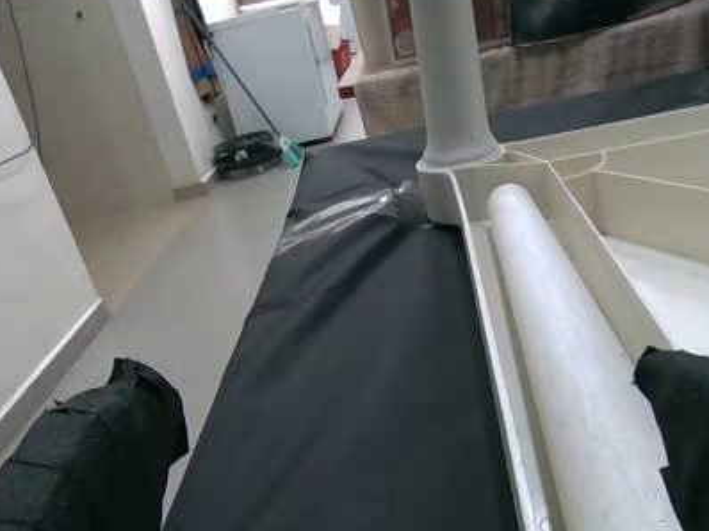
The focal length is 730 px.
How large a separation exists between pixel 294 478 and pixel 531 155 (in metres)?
0.25

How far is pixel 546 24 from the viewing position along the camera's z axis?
952 mm

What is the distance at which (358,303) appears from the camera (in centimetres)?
34.5

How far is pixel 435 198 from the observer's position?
1.360 ft

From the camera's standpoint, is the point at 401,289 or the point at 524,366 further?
the point at 401,289

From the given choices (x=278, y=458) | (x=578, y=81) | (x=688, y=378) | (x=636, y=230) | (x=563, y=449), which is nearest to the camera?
(x=688, y=378)

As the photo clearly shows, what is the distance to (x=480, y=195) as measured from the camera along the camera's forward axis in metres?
0.40

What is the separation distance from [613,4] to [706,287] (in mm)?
780

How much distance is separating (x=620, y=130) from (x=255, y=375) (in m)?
0.25

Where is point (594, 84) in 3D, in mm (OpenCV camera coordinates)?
(317, -239, 971)

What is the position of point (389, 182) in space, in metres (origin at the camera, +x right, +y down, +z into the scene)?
(0.025, -0.058, 0.517)

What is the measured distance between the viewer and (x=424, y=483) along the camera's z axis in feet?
0.71

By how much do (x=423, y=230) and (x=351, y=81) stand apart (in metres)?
0.65

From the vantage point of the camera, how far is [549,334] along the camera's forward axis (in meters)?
0.23

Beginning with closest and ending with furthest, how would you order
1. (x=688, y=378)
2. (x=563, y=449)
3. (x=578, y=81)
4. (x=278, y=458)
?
1. (x=688, y=378)
2. (x=563, y=449)
3. (x=278, y=458)
4. (x=578, y=81)

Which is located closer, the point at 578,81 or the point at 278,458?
the point at 278,458

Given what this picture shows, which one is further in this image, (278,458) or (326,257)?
(326,257)

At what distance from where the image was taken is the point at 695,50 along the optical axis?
94.5 centimetres

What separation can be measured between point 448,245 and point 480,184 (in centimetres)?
3.9

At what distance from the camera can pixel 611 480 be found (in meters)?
0.16

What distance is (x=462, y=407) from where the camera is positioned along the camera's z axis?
0.25 meters

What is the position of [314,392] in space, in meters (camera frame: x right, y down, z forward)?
(-0.016, 0.049, 0.278)

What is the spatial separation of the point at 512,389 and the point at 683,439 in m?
0.15
